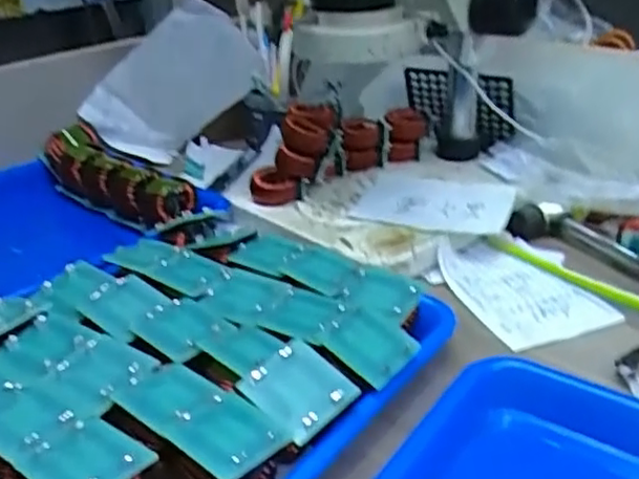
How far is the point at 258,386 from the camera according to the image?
0.357 metres

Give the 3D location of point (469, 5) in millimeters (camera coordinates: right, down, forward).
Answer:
(132, -206, 601)

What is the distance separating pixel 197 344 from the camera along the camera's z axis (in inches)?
15.43

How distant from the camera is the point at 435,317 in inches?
17.31

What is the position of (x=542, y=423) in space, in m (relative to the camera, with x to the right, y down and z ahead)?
(0.125, 0.103, 0.378)

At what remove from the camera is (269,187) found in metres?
0.618

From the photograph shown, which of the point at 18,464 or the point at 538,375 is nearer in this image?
the point at 18,464

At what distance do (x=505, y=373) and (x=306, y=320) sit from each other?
0.121m

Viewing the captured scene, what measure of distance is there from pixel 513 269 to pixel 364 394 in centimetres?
23.9

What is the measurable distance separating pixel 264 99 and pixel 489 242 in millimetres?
359

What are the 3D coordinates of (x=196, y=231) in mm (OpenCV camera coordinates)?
(-95, -6, 530)

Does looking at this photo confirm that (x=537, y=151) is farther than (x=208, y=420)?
Yes

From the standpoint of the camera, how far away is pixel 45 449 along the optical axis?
32.3 centimetres

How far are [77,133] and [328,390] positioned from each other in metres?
0.487

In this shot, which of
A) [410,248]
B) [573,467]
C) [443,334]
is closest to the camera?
[573,467]

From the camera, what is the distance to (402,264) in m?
0.523

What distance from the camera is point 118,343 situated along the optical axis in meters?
0.400

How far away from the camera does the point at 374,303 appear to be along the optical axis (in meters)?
0.423

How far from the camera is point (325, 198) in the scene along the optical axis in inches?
24.25

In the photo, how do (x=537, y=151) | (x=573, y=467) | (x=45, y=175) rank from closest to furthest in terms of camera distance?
(x=573, y=467), (x=537, y=151), (x=45, y=175)

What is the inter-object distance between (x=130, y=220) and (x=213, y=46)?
9.43 inches

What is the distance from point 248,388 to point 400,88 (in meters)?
0.531

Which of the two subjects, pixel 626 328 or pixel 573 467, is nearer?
pixel 573 467
